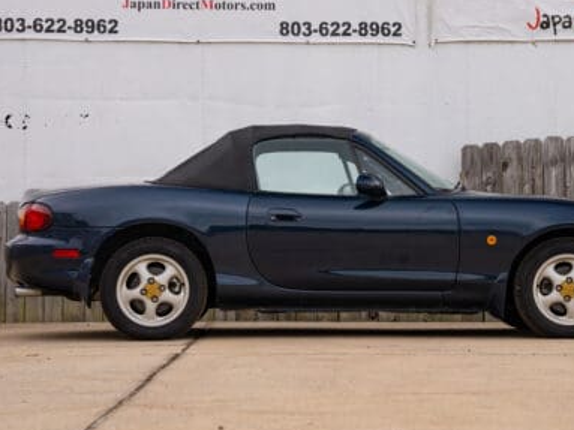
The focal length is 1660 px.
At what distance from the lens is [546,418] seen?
6.36 m

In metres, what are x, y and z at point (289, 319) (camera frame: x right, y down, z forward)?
(0.03, 0.87, 13.83)

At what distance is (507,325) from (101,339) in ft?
11.2

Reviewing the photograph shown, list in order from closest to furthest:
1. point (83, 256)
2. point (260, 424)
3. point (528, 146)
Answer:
point (260, 424) → point (83, 256) → point (528, 146)

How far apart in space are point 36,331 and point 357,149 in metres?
3.00

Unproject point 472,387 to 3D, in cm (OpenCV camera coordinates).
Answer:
(83, 77, 738)

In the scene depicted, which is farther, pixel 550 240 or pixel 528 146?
pixel 528 146

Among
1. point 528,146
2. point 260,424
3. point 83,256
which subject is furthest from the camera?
point 528,146

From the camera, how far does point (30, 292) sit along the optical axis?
10.6 meters

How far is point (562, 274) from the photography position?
1057 cm

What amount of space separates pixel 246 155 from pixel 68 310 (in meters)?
3.91

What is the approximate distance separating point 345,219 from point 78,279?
67.9 inches

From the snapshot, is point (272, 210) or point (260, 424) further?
point (272, 210)

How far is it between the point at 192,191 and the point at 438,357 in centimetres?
242

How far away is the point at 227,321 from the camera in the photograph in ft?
45.2

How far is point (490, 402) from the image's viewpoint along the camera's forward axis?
683 centimetres

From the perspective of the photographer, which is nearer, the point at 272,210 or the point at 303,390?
the point at 303,390

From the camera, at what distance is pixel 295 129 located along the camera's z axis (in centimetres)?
1102

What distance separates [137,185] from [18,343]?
1254 millimetres

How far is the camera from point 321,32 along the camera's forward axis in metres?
15.1

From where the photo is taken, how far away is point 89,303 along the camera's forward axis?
1069 cm

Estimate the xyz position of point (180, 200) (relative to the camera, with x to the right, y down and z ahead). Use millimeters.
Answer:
(-676, -96, 10574)

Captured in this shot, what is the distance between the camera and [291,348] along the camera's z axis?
963 centimetres
